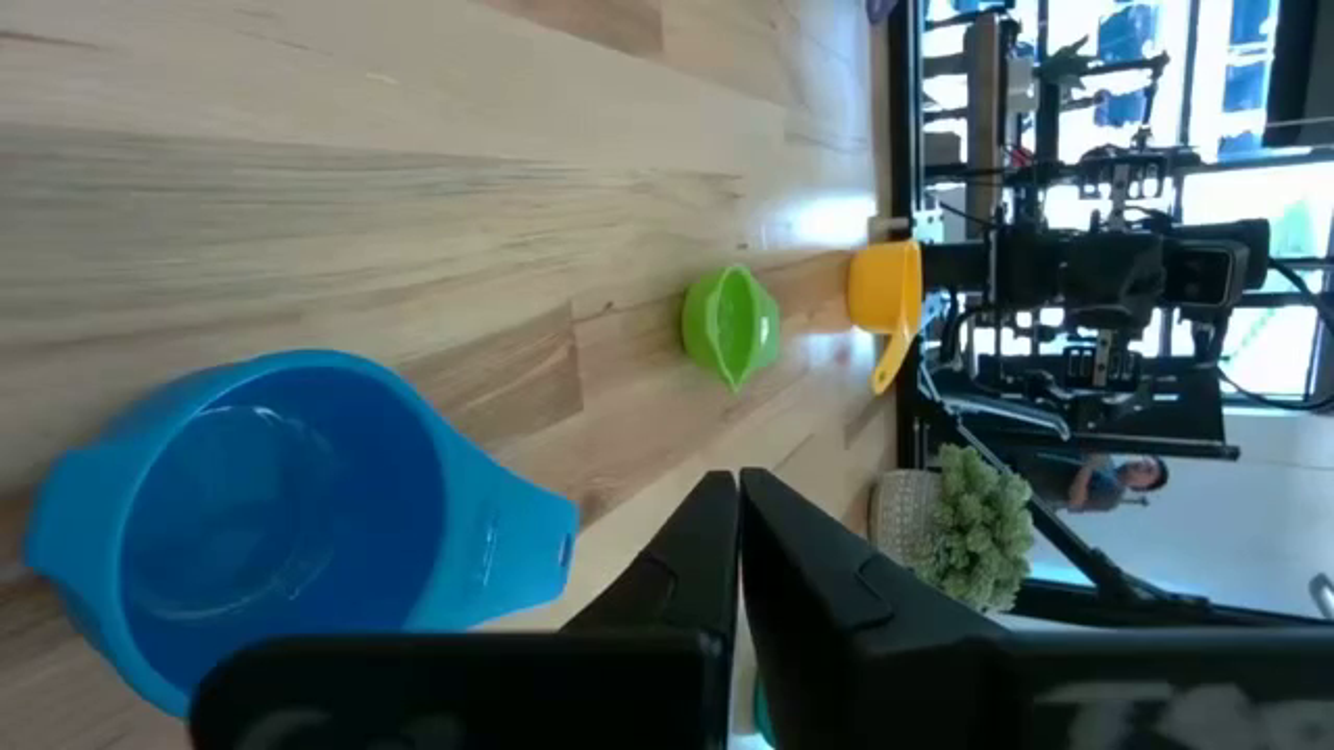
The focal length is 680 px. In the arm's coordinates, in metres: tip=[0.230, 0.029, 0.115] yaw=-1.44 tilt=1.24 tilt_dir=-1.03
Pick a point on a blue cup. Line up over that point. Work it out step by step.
Blue cup: pixel (280, 507)
Going straight down, the gripper lands at: (278, 476)
Offset right in the picture ≈ 0.001 m
Offset up in the picture ≈ -0.006 m
Picture right, in the arm's axes = (cos(yaw), sin(yaw)) = (cos(-1.44), sin(-1.44)) = (0.130, -0.991)
Picture up, in the arm's axes = (-sin(yaw), cos(yaw)) = (0.991, 0.130)
Move = offset right × picture right + offset up × picture up = 0.001 × (0.130, -0.991) + (-0.006) × (0.991, 0.130) = (-0.006, -0.002) m
Target = tip + move = (0.230, 0.029) + (-0.006, -0.002) = (0.224, 0.027) m
Length of the move = √((-0.006)² + (-0.002)²) = 0.006 m
Lined up to begin with (within 0.02 m)? 0.006 < 0.02, so yes
